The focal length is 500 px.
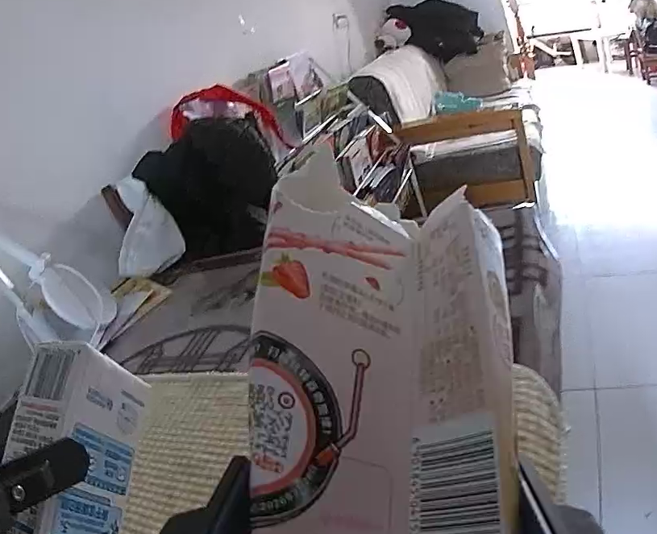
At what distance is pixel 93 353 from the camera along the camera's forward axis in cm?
19.0

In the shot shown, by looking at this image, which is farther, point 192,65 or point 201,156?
point 192,65

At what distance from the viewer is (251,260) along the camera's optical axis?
0.896 m

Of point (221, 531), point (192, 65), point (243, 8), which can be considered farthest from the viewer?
point (243, 8)

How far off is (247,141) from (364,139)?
84.3 cm

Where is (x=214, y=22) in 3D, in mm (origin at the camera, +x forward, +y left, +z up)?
(1547, 409, 854)

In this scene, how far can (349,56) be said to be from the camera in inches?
102.83

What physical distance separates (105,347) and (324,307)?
0.821 meters

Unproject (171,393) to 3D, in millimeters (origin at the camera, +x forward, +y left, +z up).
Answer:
(610, 208, -158)

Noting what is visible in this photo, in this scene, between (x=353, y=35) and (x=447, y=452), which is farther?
(x=353, y=35)

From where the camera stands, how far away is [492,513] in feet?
0.280

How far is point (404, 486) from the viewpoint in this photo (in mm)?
98

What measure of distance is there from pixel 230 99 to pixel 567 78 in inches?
179.20

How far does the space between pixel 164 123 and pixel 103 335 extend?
0.705 meters

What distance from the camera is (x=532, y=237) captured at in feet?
2.053

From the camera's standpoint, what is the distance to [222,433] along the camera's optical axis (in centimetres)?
50.5

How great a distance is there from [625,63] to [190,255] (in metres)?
5.093

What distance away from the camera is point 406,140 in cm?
210.0

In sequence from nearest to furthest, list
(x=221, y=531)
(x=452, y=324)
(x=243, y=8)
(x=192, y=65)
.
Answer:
1. (x=221, y=531)
2. (x=452, y=324)
3. (x=192, y=65)
4. (x=243, y=8)

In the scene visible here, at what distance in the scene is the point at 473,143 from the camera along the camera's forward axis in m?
2.092

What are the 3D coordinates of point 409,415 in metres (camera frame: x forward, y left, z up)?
(0.106, -0.018, -0.033)

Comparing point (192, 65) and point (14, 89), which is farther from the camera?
point (192, 65)

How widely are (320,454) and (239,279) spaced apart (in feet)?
2.495
